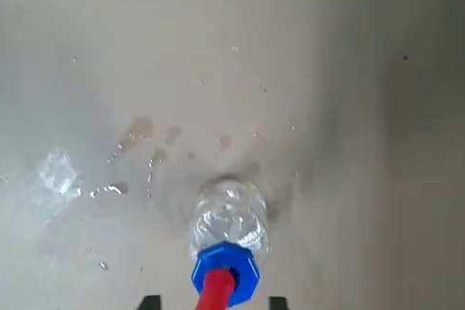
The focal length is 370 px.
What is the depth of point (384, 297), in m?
0.312
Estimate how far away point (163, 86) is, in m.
0.271
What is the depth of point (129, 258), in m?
0.309
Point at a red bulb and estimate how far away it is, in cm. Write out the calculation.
Location: (209, 302)
Opposite edges: (199, 296), (227, 306)
Span in the image = sqrt((227 - 199)^2 + (306 - 296)^2) = 30 px
Physical span: about 1.4 cm
Depth = focal length * physical span / span in the image = 370 * 1.4 / 30 = 17.3 cm
